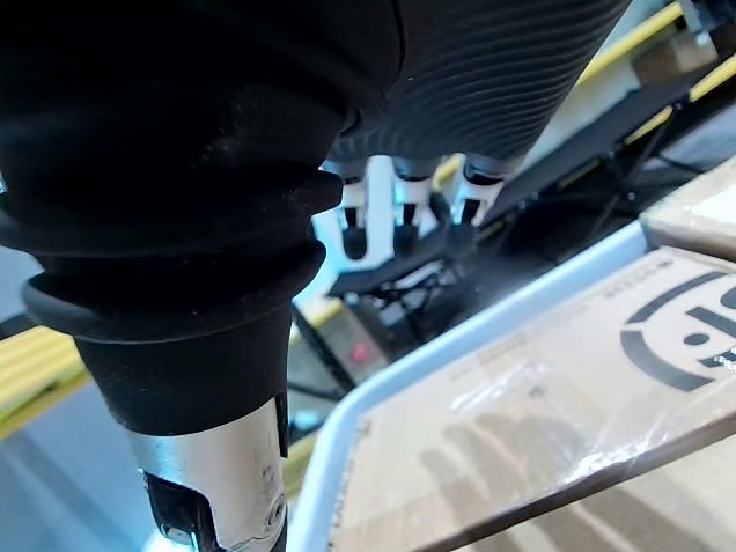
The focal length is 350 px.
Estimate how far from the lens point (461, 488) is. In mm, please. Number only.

160

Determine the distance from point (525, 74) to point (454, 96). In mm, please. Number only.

15

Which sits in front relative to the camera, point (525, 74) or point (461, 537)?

point (525, 74)

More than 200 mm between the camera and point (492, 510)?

No.

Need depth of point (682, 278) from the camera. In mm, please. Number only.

188

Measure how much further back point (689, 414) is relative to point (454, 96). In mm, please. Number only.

45

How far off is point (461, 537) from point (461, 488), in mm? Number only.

22

